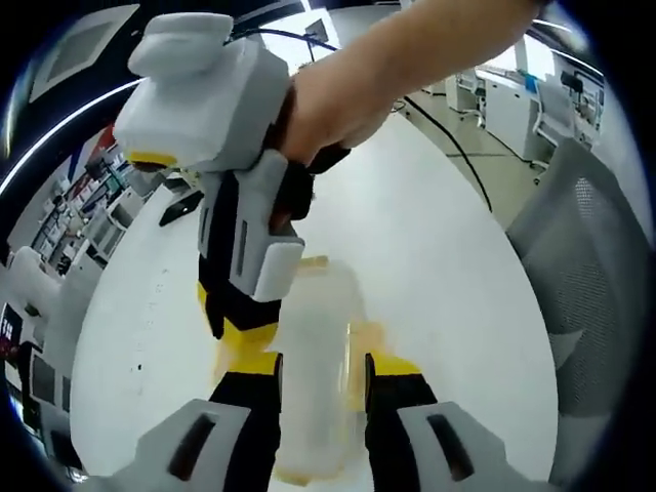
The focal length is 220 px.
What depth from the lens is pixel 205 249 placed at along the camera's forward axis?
131mm

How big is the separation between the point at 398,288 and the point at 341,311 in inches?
2.59

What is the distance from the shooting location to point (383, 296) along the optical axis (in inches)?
8.80

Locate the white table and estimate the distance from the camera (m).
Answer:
[420,236], 0.259 m

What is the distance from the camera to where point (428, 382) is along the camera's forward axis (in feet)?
0.51

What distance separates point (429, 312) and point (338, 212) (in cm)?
19.8

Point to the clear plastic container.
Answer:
(318, 338)

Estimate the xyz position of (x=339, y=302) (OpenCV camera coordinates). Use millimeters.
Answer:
(16, 54, 233)

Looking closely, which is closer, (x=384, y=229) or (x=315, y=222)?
(x=384, y=229)

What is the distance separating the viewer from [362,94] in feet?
0.28

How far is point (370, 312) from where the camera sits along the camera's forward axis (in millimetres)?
217

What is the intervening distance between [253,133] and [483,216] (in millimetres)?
311

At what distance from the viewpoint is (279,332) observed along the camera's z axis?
22.8cm

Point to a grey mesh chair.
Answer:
[595,268]

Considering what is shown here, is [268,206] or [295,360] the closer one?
[268,206]

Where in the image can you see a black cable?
(457, 146)

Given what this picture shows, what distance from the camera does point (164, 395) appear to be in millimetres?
196

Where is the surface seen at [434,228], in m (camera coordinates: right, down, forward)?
(0.144, -0.034, 0.261)

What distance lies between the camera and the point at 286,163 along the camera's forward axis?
3.25 inches

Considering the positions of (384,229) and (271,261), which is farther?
(384,229)

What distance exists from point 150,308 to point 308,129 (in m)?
0.44
